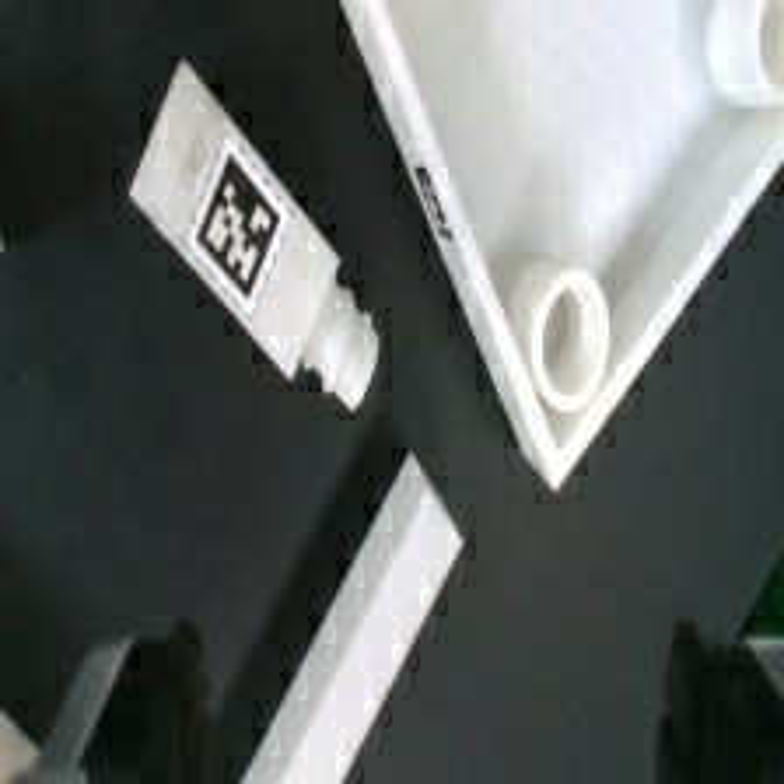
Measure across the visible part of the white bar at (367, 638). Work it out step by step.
Actual size ≈ 3.8 cm
Edges: (326, 618), (404, 657)
Size in pixels = √((404 − 326)² + (657 − 618)²) = 87 px
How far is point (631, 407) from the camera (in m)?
0.27
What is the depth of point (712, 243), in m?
0.23
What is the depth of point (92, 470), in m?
0.22
